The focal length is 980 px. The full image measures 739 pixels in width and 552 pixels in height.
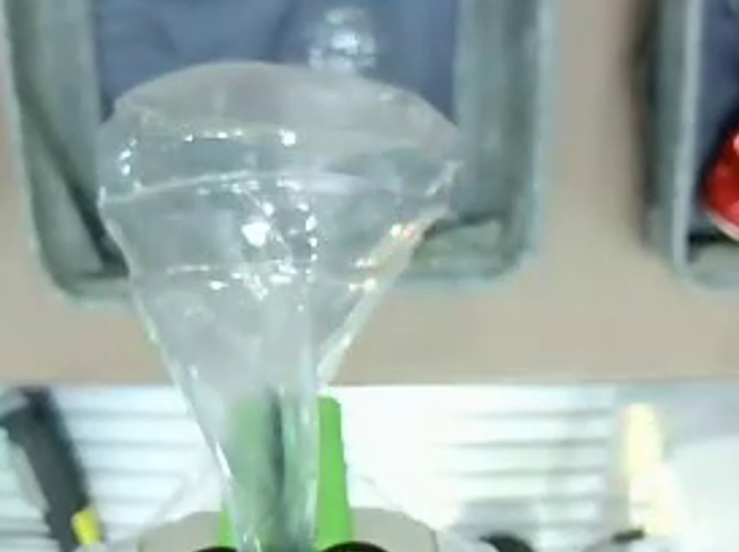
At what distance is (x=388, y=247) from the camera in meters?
0.134

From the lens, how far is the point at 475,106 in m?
0.584

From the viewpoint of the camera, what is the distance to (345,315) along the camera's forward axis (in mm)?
129

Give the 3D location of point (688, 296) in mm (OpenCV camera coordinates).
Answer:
(217, 15, 653)

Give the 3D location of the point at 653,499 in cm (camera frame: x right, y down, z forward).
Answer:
(25.5, 19.8, 84.9)

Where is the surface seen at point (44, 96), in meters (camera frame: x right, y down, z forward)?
(-0.186, -0.103, 0.543)

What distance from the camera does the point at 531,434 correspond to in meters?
0.853

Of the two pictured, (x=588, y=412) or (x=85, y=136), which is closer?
(x=85, y=136)

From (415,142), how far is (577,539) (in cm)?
83.3

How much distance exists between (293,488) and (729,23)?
0.541 metres

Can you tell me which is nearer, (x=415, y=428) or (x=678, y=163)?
(x=678, y=163)

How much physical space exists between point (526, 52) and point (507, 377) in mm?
232

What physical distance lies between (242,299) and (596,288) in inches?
21.52

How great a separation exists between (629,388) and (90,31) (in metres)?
0.538

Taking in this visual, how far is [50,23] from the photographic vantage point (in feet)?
1.759

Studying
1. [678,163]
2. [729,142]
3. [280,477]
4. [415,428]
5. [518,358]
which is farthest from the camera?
[415,428]

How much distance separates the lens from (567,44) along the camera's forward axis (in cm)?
58.1

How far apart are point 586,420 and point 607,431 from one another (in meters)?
0.025

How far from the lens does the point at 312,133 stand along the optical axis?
13.7 centimetres

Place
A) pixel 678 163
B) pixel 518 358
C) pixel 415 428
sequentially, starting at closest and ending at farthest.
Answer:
pixel 678 163, pixel 518 358, pixel 415 428

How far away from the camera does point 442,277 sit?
1.831 feet

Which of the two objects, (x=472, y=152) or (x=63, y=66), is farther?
(x=472, y=152)

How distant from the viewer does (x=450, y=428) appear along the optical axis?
840 mm
